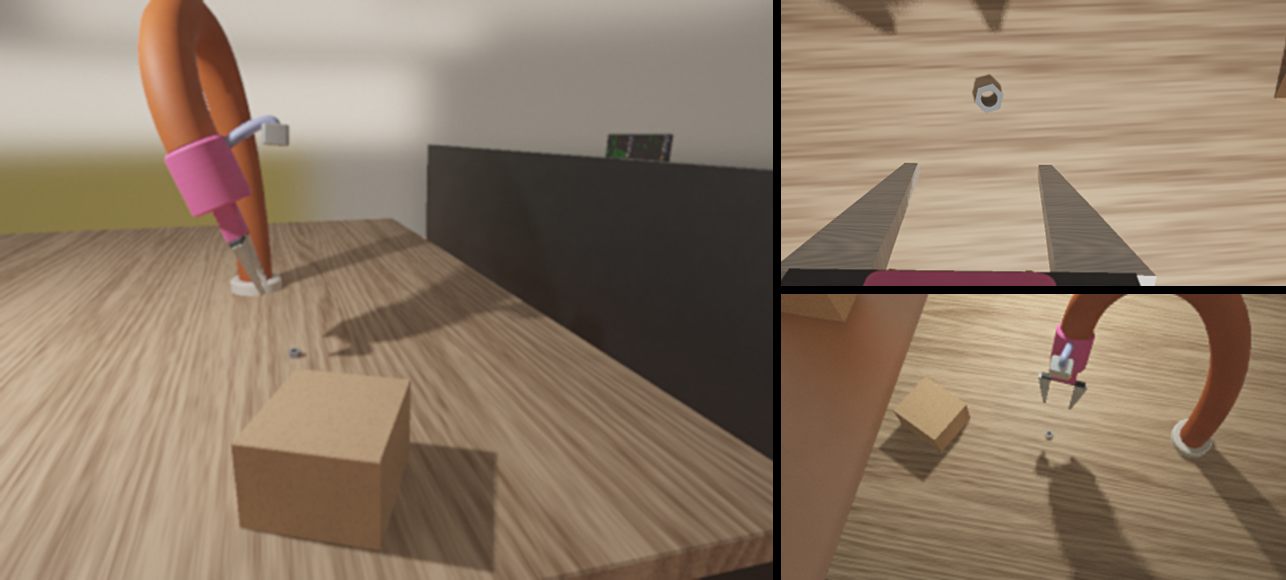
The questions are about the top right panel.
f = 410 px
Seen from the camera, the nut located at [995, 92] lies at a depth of 24.8 cm.
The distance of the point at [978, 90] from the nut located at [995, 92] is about 1.1 cm.
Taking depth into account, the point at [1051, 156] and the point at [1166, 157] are 7.7 cm apart.
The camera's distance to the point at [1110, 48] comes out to 26.4 cm.
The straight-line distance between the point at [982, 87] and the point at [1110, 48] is 8.6 cm.
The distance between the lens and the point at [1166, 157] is 27.5 cm.
